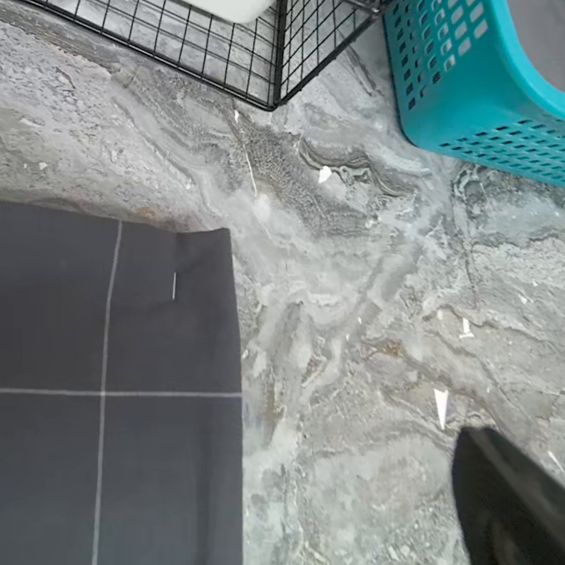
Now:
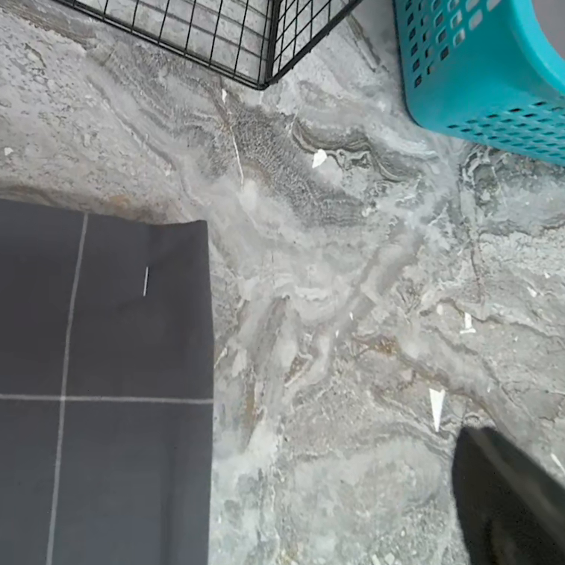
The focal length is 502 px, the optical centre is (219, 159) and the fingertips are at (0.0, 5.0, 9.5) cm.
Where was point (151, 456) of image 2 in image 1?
[186, 448]
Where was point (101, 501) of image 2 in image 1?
[141, 490]
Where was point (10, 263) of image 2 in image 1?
[51, 267]
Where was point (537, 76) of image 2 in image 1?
[523, 94]
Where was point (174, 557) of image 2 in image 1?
[211, 543]
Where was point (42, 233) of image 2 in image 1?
[79, 239]
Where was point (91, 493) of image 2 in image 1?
[132, 483]
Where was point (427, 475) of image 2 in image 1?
[436, 470]
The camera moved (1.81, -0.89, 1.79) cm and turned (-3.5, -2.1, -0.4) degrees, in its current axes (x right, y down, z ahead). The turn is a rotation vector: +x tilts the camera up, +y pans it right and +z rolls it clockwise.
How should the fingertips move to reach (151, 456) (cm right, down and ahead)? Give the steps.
In image 1: (186, 448)
Lens distortion: small
Without the rotation = (186, 448) rotated by (3.5, 2.1, 0.4) degrees = (203, 408)
Disparity in x = 203 - 151 = 52 px
Pixels from centre = 203 - 219 = -16 px
Depth = (focal length * move right - pixels from centre * move ahead) / disparity = (502 * 1.81 - (-16) * 1.79) / 52 = (908.62 - (-28.64)) / 52 = 937.26 / 52 = 18.0 cm
Right of the camera: about -2.5 cm
Down from the camera: about 10.0 cm
Offset = (right, down, depth) - fingertips = (-2.5, 10.0, 18.0) - (0.0, 5.0, 9.5) = (-2.5, 5.0, 8.5) cm
Between the fingers? no
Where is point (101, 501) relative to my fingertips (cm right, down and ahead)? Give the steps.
In image 1: (141, 490)
Lens distortion: small
Without the rotation = (141, 490) rotated by (3.5, 2.1, 0.4) degrees = (160, 446)
Disparity in x = 160 - 101 = 59 px
Pixels from centre = 160 - 219 = -59 px
Depth = (focal length * move right - pixels from centre * move ahead) / disparity = (502 * 1.81 - (-59) * 1.79) / 59 = (908.62 - (-105.61)) / 59 = 1014.23 / 59 = 17.2 cm
Right of the camera: about -4.1 cm
Down from the camera: about 10.9 cm
Offset = (right, down, depth) - fingertips = (-4.1, 10.9, 17.2) - (0.0, 5.0, 9.5) = (-4.1, 5.9, 7.7) cm
Between the fingers? no
